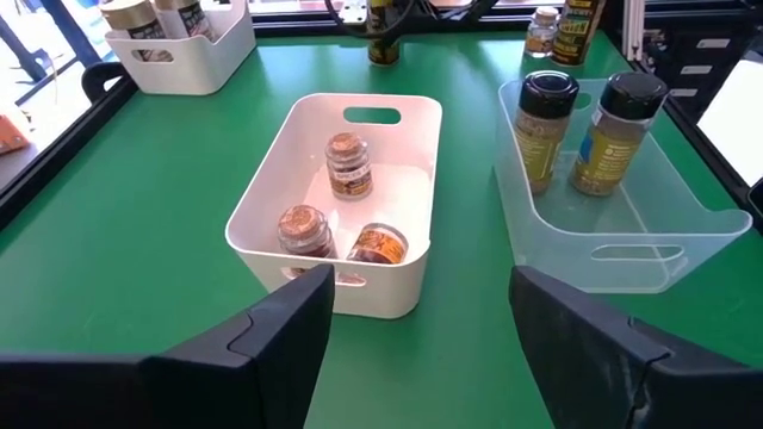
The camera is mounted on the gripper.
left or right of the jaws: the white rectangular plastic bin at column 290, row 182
Left

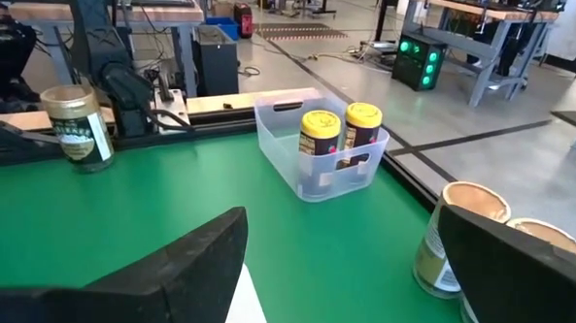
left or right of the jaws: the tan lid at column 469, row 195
Right

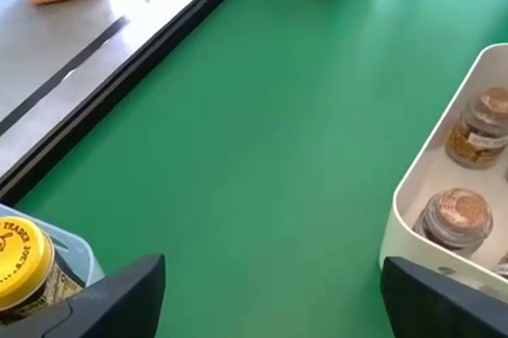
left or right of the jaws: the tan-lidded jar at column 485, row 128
Right

